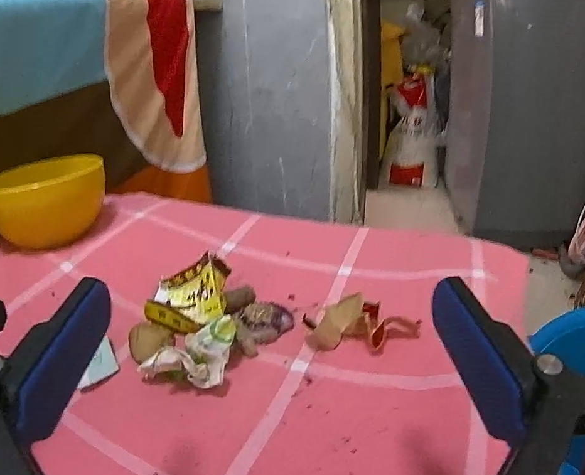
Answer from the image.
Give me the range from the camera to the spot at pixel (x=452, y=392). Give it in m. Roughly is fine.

0.18 m

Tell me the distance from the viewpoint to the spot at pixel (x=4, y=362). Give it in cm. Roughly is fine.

7 cm

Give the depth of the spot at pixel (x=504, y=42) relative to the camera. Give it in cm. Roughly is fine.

80 cm

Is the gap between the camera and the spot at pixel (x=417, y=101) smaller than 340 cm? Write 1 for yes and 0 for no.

1

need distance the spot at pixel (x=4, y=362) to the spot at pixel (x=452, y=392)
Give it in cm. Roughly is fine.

19 cm

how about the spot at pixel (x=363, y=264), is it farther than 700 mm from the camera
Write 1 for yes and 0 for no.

0

